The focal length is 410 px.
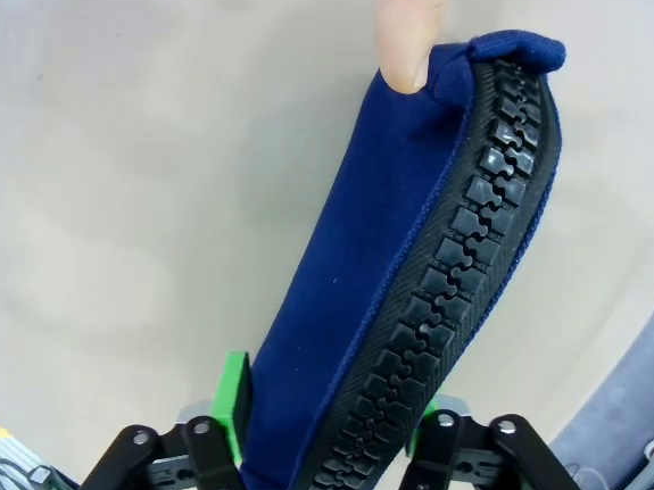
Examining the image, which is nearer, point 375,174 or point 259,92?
point 375,174

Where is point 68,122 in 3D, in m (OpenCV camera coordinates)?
(-0.141, -0.068, 0.189)

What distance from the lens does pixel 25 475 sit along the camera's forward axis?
1.722ft

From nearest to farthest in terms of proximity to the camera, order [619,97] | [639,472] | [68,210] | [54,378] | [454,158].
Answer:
[454,158], [619,97], [68,210], [54,378], [639,472]

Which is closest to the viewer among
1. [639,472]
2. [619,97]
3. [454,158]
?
[454,158]

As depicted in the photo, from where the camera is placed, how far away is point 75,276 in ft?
0.713

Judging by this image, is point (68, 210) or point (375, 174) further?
point (68, 210)

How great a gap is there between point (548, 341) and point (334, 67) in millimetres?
173

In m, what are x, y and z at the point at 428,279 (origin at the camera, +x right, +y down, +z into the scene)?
(0.024, 0.008, 0.097)

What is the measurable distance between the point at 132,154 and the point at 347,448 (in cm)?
16.9

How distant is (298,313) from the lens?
7.34 inches

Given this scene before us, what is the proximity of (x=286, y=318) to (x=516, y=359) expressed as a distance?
12.4 cm

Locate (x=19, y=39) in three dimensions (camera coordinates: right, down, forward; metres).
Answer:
(-0.183, -0.126, 0.176)

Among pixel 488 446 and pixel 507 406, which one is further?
pixel 507 406

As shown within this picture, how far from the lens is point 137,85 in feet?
0.588

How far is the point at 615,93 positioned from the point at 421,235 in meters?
0.145

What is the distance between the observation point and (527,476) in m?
0.082

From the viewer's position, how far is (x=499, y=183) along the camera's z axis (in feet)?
0.301

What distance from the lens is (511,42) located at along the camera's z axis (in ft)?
0.310

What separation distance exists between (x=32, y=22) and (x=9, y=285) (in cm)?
17.7

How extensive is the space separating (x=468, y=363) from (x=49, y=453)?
361 mm

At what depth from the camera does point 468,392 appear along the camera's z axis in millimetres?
208

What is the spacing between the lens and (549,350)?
0.195 metres
